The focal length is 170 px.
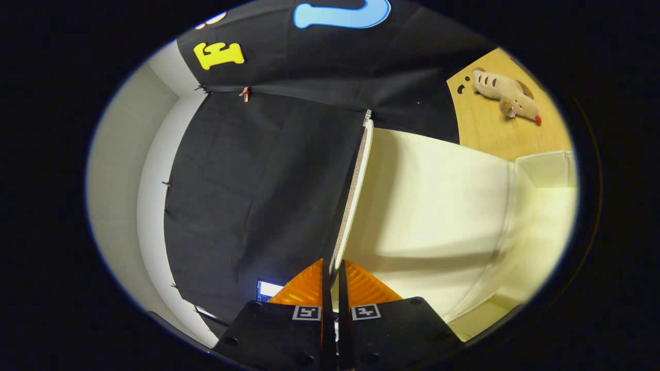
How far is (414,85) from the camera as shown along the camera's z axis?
60.0 cm

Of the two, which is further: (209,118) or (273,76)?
(209,118)

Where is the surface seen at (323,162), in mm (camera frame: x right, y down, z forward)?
(-54, -165, 810)

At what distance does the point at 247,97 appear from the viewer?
820 mm

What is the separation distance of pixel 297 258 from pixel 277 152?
61.1 cm

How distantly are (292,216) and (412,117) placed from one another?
0.88 meters

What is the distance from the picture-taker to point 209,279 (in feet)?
2.23

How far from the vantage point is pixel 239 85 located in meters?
0.76

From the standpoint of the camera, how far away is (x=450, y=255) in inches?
5.92

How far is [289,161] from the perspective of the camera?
0.80m

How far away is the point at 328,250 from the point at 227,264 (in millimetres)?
571

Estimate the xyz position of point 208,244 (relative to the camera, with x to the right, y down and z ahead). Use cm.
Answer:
(-70.2, 33.3, 70.2)

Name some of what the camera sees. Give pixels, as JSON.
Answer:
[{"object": "storage box lid", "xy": [356, 190]}]

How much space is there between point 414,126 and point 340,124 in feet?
1.40

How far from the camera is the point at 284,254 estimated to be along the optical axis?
2.446ft

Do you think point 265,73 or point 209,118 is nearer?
point 265,73

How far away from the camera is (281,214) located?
0.77 m

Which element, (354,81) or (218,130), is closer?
(354,81)
